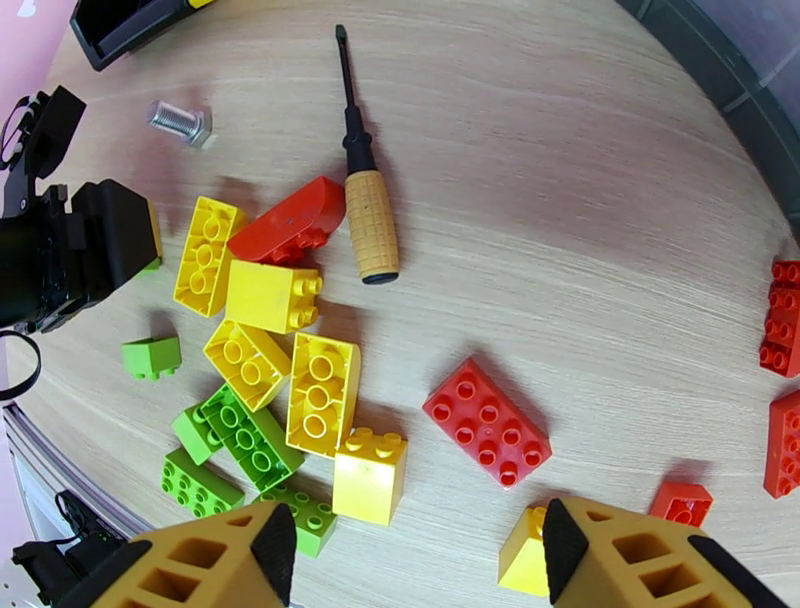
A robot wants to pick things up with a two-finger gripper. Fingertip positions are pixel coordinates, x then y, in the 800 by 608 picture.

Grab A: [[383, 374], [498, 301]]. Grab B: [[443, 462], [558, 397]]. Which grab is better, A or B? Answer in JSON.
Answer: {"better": "B", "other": "misses"}

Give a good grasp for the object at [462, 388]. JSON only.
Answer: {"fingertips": [[450, 453], [528, 386]]}

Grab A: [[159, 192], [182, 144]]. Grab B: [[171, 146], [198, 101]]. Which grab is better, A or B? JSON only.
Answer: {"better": "B", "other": "finger_hits_object"}

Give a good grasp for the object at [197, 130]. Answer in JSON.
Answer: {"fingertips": [[173, 151], [199, 97]]}

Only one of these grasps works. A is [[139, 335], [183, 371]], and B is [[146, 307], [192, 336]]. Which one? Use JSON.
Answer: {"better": "A", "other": "slips"}

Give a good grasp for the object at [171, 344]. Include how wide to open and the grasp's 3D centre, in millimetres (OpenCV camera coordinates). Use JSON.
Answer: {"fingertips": [[152, 321], [169, 391]], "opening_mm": 49, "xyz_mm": [-173, 28, 248]}

